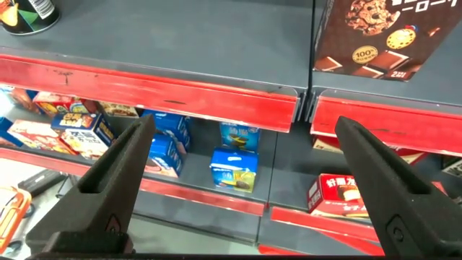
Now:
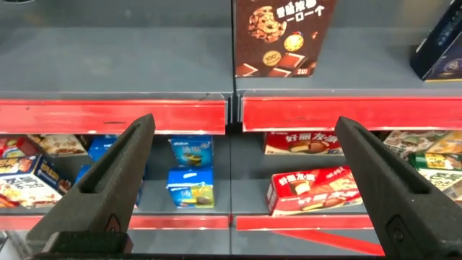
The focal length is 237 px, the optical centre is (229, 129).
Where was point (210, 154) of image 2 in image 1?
[256, 139]
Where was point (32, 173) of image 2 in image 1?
[92, 130]
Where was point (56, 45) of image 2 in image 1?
[126, 11]
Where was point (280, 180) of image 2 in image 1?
[328, 181]
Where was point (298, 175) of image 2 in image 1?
[349, 179]
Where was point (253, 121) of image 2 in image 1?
[324, 124]
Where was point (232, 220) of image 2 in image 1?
[268, 209]
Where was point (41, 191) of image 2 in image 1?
[97, 146]
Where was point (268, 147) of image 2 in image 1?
[318, 142]
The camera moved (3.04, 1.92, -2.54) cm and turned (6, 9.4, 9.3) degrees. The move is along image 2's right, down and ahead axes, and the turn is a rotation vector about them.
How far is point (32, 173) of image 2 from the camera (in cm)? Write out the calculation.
In image 1: (92, 130)
Lens distortion: small
Without the rotation = (92, 130) rotated by (-6, -9.4, -9.3) degrees = (37, 185)
Parallax in y = 185 − 173 = 12 px
Pixels from centre = 185 − 129 = 56 px
Depth = (focal length × move down − pixels from centre × move ahead) ÷ parallax = (237 × 1.92 − 56 × (-2.54)) ÷ 12 = (455.04 − (-142.24)) ÷ 12 = 597.28 ÷ 12 = 49.8 cm
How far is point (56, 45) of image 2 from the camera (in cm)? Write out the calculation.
In image 1: (126, 11)
Lens distortion: small
Without the rotation = (126, 11) rotated by (-6, -9.4, -9.3) degrees = (64, 53)
Parallax in x = 64 − 56 = 8 px, too small to triangulate
Estimated depth ≈ 32.7 cm
